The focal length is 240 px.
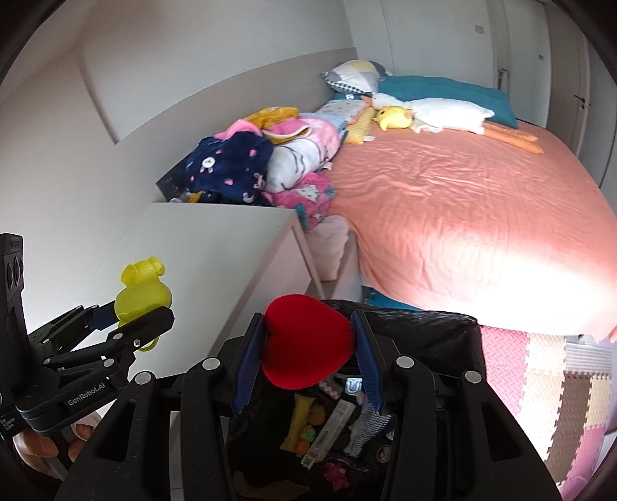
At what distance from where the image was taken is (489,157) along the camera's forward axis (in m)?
0.80

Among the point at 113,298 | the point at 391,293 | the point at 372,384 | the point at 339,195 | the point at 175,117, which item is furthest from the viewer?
the point at 391,293

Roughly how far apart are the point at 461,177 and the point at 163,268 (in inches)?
38.52

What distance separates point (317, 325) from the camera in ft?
0.34

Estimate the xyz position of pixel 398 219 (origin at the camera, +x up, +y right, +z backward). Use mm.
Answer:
(123, 274, -691)

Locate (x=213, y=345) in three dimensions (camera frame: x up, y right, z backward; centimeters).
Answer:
(-10.2, -11.2, -24.8)

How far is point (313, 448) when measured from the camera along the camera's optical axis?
345 millimetres

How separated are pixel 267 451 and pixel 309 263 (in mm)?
383

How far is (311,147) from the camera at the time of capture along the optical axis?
0.76m

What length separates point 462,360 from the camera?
253 mm

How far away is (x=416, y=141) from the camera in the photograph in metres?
0.98

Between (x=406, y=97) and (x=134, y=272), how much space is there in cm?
162.8

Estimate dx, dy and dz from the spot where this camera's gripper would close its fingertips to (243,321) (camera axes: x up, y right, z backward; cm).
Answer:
(-4.6, -8.8, -16.4)

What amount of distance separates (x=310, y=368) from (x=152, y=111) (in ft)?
2.45

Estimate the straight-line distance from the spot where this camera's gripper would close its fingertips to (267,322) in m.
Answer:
0.03

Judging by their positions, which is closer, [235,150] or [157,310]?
[157,310]

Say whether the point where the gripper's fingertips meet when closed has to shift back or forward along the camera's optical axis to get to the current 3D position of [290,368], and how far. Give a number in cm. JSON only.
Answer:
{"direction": "back", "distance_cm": 3.0}

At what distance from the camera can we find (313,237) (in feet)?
2.19

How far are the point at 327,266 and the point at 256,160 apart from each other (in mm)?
336

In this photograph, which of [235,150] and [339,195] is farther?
[339,195]

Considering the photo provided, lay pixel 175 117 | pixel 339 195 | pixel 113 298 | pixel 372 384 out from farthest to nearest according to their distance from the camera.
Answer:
1. pixel 339 195
2. pixel 175 117
3. pixel 113 298
4. pixel 372 384

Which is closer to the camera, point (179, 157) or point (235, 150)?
point (235, 150)

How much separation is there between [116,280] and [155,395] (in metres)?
0.48

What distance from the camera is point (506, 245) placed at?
21.30 inches

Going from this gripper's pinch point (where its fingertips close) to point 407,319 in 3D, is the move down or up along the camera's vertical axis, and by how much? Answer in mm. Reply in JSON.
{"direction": "down", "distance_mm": 48}

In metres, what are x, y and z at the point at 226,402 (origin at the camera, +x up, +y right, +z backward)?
(-0.046, -0.027, -0.062)

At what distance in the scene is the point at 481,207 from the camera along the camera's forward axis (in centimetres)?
64.0
